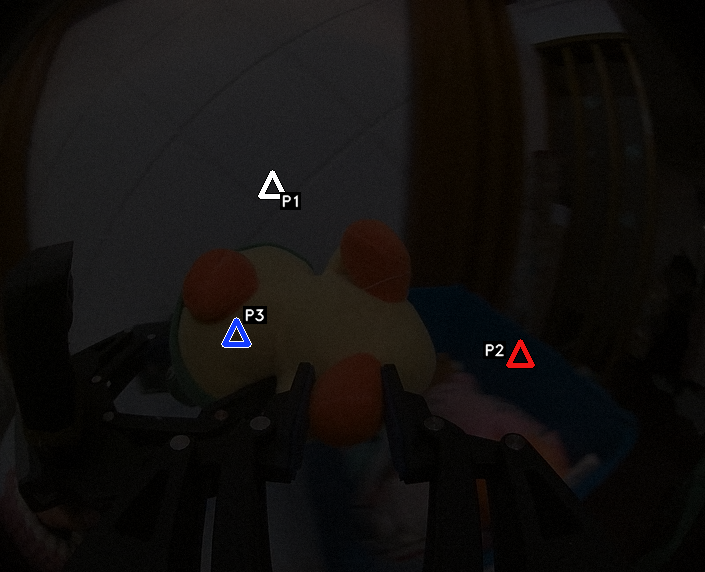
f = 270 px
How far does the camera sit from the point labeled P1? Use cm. 74.9 cm
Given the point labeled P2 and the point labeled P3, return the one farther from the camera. The point labeled P2
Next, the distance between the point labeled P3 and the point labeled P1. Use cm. 73.8 cm
